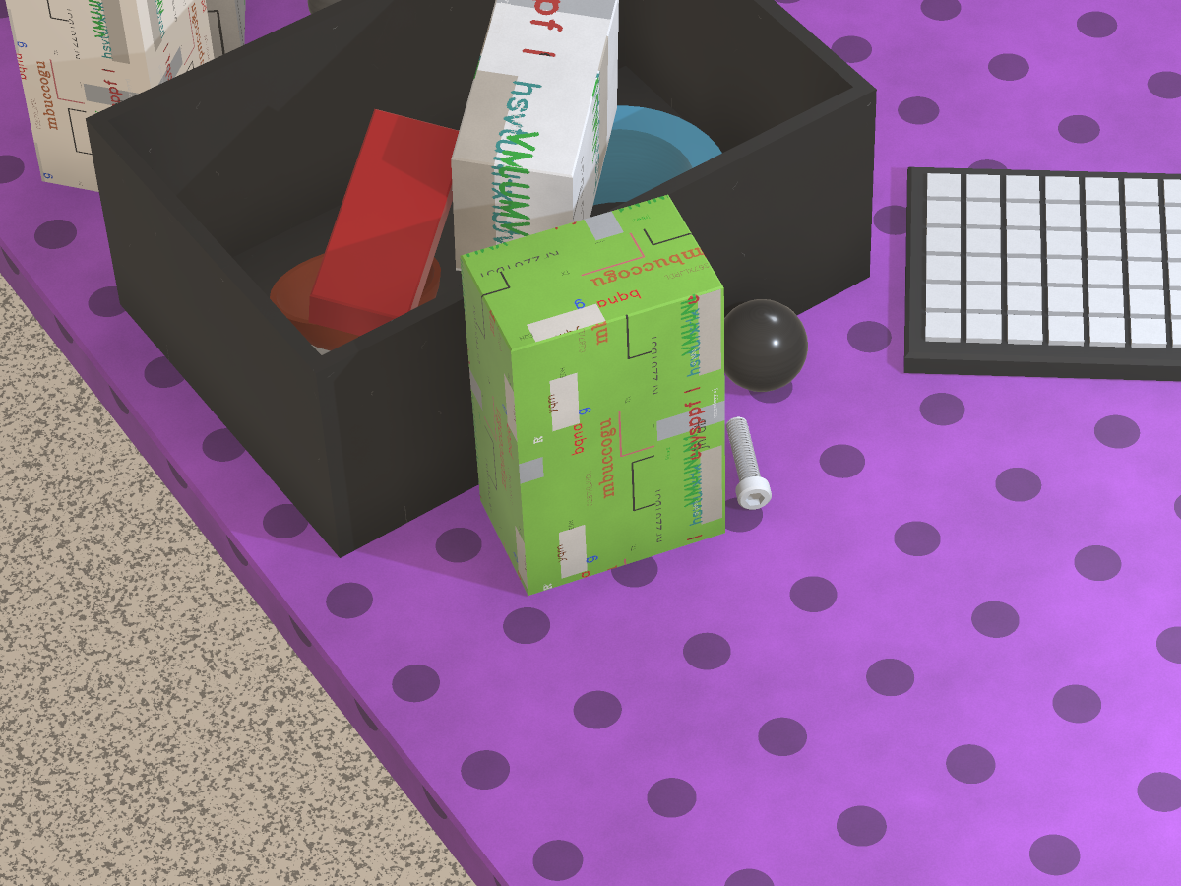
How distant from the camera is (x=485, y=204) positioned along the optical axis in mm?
1568

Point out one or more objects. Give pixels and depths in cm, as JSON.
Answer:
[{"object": "box", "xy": [597, 392], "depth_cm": 146.8}, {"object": "block", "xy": [386, 225], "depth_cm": 156.0}]

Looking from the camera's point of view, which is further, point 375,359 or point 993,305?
point 993,305

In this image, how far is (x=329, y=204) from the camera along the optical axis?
67.36 inches

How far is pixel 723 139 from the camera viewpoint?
5.651 ft

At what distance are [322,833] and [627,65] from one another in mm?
742

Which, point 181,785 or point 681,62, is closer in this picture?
point 681,62

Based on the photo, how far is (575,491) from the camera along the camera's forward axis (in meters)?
1.507

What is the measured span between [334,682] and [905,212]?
0.385 m

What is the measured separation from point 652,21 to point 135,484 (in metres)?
0.927

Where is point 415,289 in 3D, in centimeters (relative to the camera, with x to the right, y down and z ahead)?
(-7.7, -6.8, 154.4)

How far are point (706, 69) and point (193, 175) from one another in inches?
10.14

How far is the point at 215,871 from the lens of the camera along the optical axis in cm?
231.3

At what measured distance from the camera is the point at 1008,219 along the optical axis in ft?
5.491

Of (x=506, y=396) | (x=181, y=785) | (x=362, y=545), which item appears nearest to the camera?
(x=506, y=396)

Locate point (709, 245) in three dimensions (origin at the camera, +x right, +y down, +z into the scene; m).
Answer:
(0.054, -0.090, 1.584)

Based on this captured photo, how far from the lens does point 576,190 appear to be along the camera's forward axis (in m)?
1.561

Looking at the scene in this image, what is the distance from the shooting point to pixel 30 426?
8.505ft
